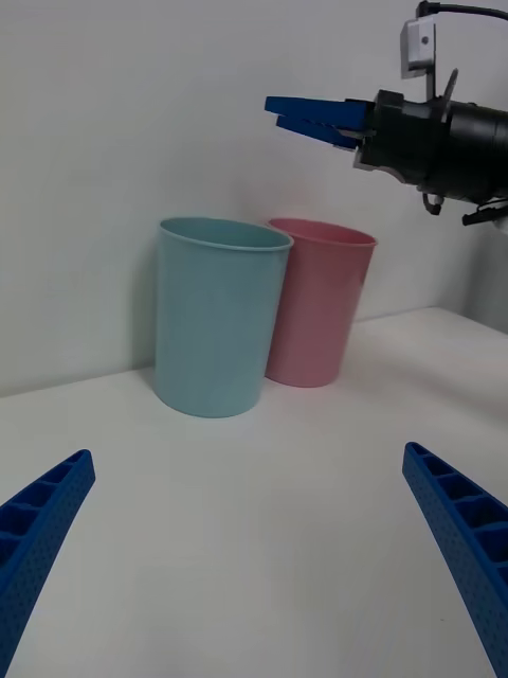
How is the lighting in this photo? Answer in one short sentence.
The lighting is soft and fairly even, with only faint shadows.
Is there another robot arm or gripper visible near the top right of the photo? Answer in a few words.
Yes, at the upper right.
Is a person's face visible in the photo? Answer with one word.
No
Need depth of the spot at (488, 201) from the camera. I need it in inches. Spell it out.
thirteen inches
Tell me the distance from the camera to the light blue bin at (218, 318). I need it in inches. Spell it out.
eighteen inches
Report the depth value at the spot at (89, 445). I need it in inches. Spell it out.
seventeen inches
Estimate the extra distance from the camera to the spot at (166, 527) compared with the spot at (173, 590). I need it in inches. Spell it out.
two inches
